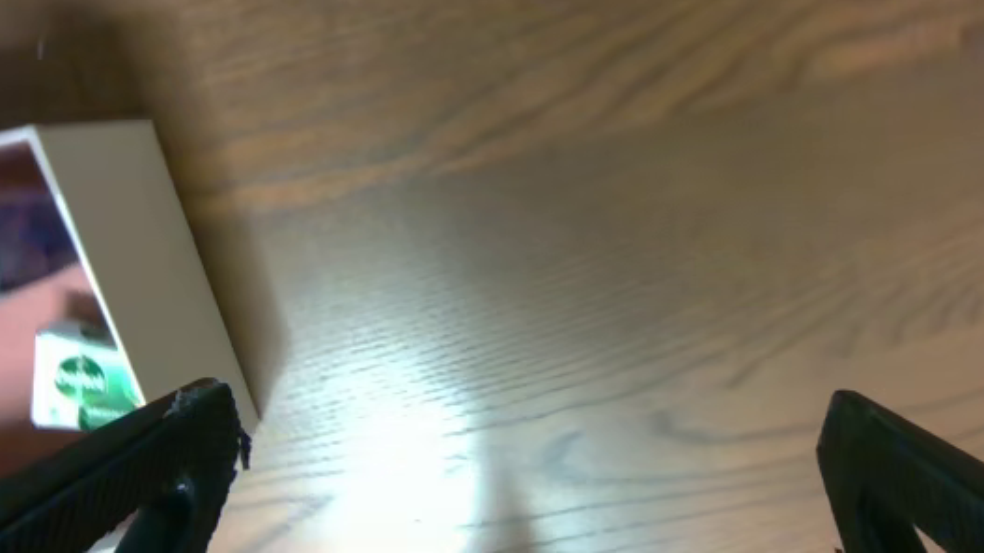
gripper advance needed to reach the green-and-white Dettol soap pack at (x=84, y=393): 18 centimeters.
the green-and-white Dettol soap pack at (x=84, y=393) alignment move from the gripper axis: Left: 24 centimeters and down: 15 centimeters.
